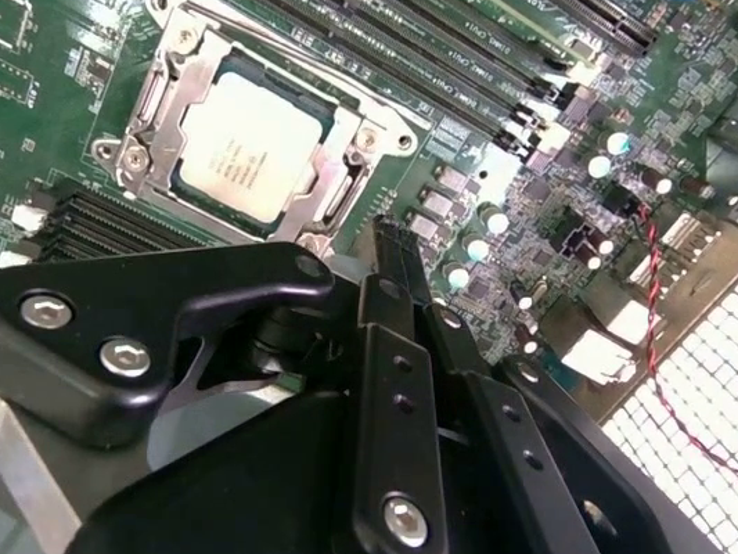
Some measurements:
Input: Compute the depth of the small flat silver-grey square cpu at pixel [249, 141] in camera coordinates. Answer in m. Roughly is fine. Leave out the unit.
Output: 0.19
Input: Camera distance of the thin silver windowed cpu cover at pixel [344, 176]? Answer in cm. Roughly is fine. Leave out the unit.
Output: 20
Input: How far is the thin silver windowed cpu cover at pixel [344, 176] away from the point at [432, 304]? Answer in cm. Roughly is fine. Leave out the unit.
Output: 8
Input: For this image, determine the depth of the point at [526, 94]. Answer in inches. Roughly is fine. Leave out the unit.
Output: 8
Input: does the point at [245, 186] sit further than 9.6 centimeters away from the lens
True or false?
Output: True
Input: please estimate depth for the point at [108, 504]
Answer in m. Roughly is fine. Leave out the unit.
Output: 0.06
